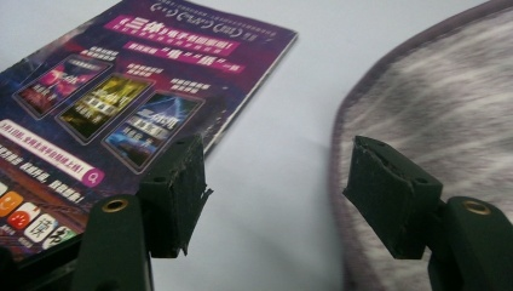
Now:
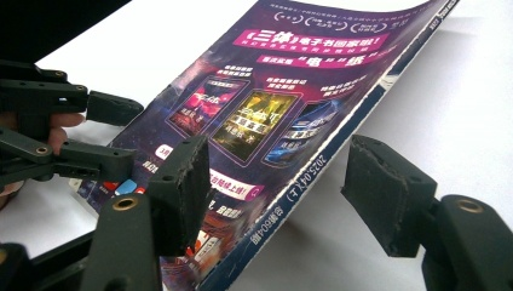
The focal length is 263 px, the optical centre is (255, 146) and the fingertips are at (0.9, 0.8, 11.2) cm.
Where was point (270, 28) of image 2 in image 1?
[144, 17]
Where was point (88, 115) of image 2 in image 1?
out of view
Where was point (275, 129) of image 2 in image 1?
[122, 111]
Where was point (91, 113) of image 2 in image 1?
out of view
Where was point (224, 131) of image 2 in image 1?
[74, 110]
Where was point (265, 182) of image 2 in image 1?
[104, 168]
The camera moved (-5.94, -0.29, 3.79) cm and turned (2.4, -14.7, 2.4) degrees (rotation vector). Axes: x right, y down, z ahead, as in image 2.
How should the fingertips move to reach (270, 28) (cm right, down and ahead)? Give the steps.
Same point in image 1: (144, 17)
Lens distortion: small
Without the rotation = (144, 17) rotated by (-2.4, 14.7, -2.4) degrees = (214, 42)
Disparity in x = 214 − 270 = -56 px
Pixels from centre = 214 − 255 = -41 px
Depth = (focal length × move right − pixels from centre × move ahead) / disparity = (263 × (-5.94) − (-41) × 3.79) / (-56) = (-1562.22 − (-155.39)) / (-56) = -1406.83 / (-56) = 25.1 cm
Right of the camera = (x − centre x) × depth / focal length = (270 − 255) × 25.1 / 263 = 1.4 cm
Down from the camera = (y − centre y) × depth / focal length = (28 − 146) × 25.1 / 263 = -11.3 cm
From the fingertips = (right, down, depth) − fingertips = (1.4, -11.3, 25.1) − (0.9, 0.8, 11.2) = (0.5, -12.1, 13.9) cm
Would closing now pinch that exact spot? no
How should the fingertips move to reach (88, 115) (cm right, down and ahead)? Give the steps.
Same point in image 1: out of view, so can't triangulate
Estimated depth ≈ 20.3 cm
Right of the camera = (x − centre x) × depth / focal length = (88 − 255) × 20.3 / 263 = -12.9 cm
Down from the camera = (y − centre y) × depth / focal length = (115 − 146) × 20.3 / 263 = -2.4 cm
From the fingertips = (right, down, depth) − fingertips = (-12.9, -2.4, 20.3) − (0.9, 0.8, 11.2) = (-13.8, -3.2, 9.1) cm
Would closing now pinch that exact spot? no
